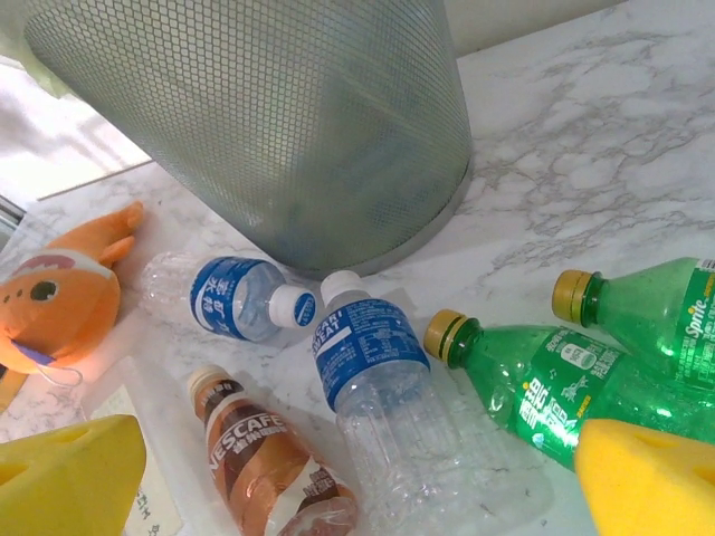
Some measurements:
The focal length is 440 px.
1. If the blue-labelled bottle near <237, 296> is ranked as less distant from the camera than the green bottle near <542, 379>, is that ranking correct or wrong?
wrong
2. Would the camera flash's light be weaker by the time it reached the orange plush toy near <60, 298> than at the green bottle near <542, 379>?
yes
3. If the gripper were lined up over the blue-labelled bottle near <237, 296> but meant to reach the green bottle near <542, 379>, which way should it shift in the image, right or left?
right
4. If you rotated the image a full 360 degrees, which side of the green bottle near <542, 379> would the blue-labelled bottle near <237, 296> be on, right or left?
left
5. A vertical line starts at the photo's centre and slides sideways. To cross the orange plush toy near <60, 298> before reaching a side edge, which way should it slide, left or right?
left
